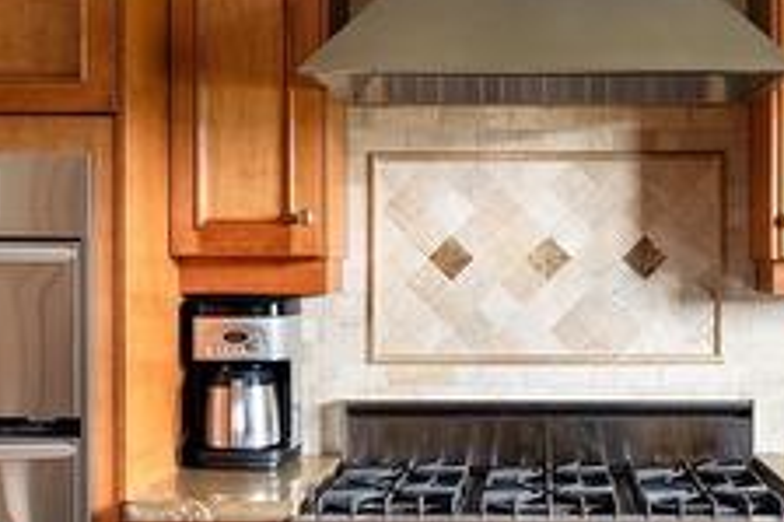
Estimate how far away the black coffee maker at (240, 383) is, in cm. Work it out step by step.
Opposite edges: (240, 296), (240, 470)
True span ≈ 35.5 cm
Span in the image = 470 − 296 = 174 px
Focal length ≈ 1440 px
Distance from the camera = focal length × true span ÷ span in the image = 1440 × 35.5 ÷ 174 = 293.8 cm
